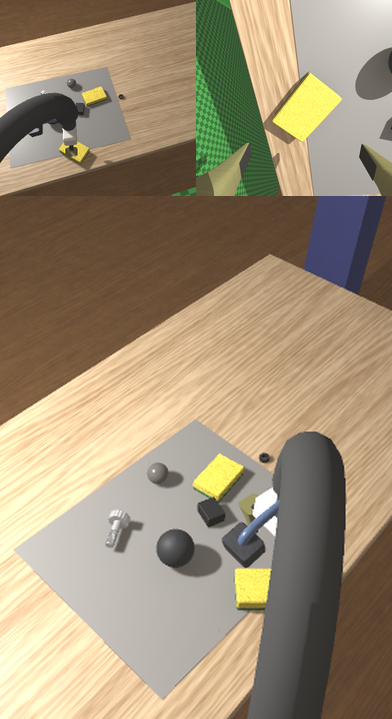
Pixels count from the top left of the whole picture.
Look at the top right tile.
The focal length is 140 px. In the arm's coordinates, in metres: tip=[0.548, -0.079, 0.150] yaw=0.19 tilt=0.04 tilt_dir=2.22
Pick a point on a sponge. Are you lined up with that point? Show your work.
Sponge: pixel (306, 107)
Going straight down, the gripper lands at: (302, 113)
Error right in the picture ~ 0.005 m
Error up in the picture ~ 0.011 m
Picture right, in the arm's axes = (cos(yaw), sin(yaw)) = (cos(0.19), sin(0.19)) = (0.982, 0.189)
Picture up, in the arm's axes = (-sin(yaw), cos(yaw)) = (-0.189, 0.982)
Move = error right * picture right + error up * picture up = 0.005 * (0.982, 0.189) + 0.011 * (-0.189, 0.982) = (0.003, 0.012) m
New position = tip + move = (0.548, -0.079) + (0.003, 0.012) = (0.551, -0.067) m
Distance to move = sqrt(0.003**2 + 0.012**2) = 0.012 m
Lined up (within 0.02 m)? 0.012 < 0.02, so yes
